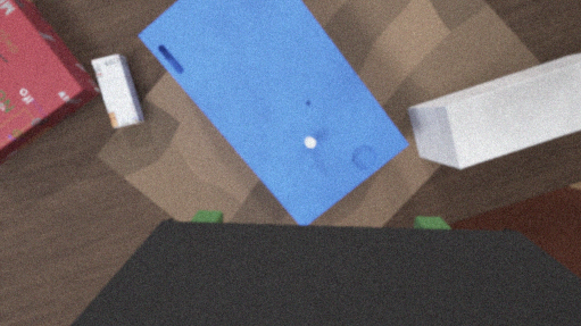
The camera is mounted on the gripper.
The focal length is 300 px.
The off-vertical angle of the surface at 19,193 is 90 degrees.
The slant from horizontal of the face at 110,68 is 0 degrees.
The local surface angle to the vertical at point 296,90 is 90 degrees.
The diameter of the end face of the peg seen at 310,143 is 8mm.
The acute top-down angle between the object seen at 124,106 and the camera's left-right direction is 77 degrees.
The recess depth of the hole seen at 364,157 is 3mm.
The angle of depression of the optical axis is 81 degrees.
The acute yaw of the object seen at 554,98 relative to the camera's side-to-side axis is 18 degrees.
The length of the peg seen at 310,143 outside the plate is 15mm.
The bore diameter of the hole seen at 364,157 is 22mm.
